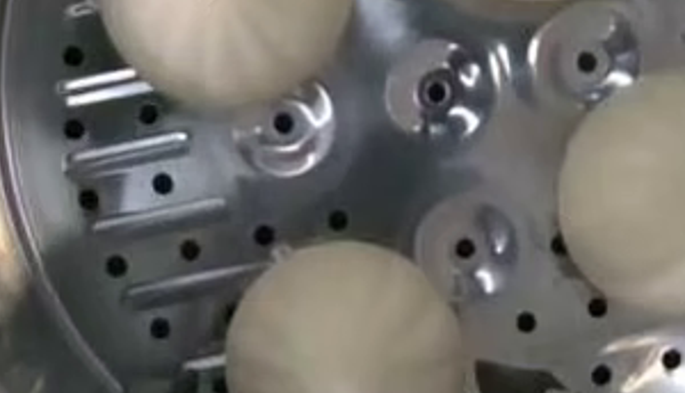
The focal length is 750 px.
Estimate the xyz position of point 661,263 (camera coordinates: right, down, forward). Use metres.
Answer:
(0.087, 0.019, 0.208)

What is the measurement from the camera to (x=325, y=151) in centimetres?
24.6

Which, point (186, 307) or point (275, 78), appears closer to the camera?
point (275, 78)

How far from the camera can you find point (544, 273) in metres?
0.250

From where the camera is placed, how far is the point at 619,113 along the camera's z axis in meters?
0.226

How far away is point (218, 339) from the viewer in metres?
0.246

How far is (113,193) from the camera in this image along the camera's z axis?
0.796ft

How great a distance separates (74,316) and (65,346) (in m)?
0.011

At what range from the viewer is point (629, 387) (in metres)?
0.254

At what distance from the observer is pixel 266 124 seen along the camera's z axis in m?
0.245

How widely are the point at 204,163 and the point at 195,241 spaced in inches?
1.01

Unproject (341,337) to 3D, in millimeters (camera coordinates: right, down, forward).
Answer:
(-1, 43, 227)

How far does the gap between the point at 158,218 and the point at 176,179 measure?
0.55 inches

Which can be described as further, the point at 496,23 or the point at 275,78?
the point at 496,23

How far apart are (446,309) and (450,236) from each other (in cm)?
2.4

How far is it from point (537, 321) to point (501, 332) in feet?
0.042

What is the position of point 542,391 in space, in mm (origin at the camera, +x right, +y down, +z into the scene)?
(50, 49, 190)

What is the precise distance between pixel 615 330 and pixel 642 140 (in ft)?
0.230

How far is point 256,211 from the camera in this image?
246 millimetres

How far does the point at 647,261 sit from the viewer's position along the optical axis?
0.211 metres
